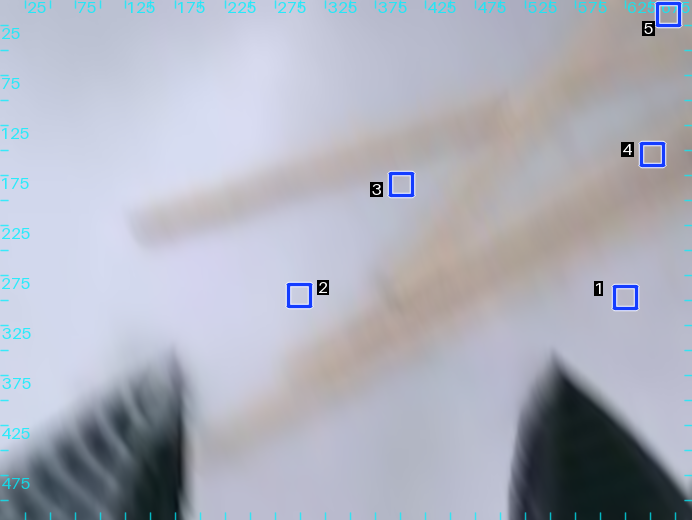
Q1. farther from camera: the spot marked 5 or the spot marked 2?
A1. The spot marked 2.

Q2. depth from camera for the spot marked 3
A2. Approx. 22.9cm.

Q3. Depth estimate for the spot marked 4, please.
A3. Approx. 20.2cm.

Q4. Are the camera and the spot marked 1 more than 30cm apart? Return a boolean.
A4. False

